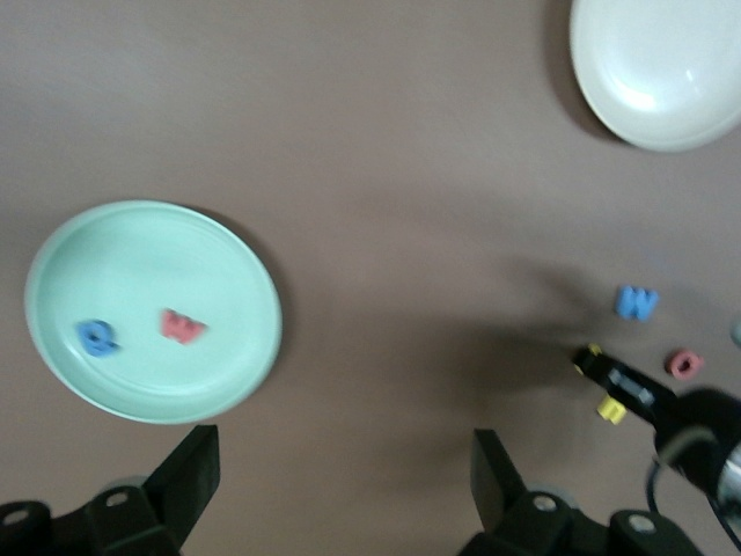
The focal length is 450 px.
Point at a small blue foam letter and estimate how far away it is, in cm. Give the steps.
Position in the image: (637, 301)
Endpoints: (634, 318), (639, 288)
Span in pixels = sqrt((639 - 634)**2 + (318 - 288)**2) = 30 px
True span ~ 3.2 cm
Depth = focal length * true span / span in pixels = 450 * 3.2 / 30 = 48.0 cm
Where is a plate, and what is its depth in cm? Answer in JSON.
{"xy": [153, 307], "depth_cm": 39.4}
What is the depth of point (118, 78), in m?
0.343
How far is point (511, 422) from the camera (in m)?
0.490
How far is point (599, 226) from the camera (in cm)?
43.5
